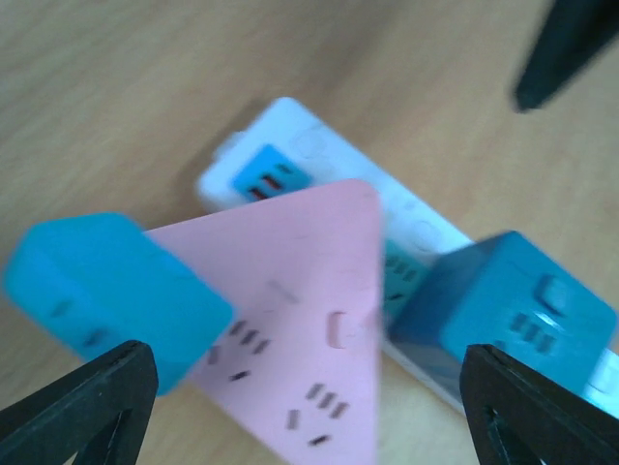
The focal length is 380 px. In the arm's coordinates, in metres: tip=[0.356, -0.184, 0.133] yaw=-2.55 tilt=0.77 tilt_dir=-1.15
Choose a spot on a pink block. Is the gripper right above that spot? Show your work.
Pink block: pixel (295, 259)
Where the gripper would land: (282, 357)
Error right in the image ≈ 0.003 m
Error up in the image ≈ 0.040 m
Image right, in the arm's axes = (cos(yaw), sin(yaw)) = (cos(-2.55), sin(-2.55)) = (-0.830, -0.558)
Image up, in the arm's axes = (-sin(yaw), cos(yaw)) = (0.558, -0.830)
Move = error right · image right + error up · image up = 0.003 · (-0.830, -0.558) + 0.040 · (0.558, -0.830) = (0.020, -0.035) m
New position = tip + move = (0.356, -0.184) + (0.020, -0.035) = (0.376, -0.219) m
Length of the move = √(0.020² + (-0.035)²) = 0.040 m
Lined up (within 0.02 m)? 0.040 ≥ 0.02, so no
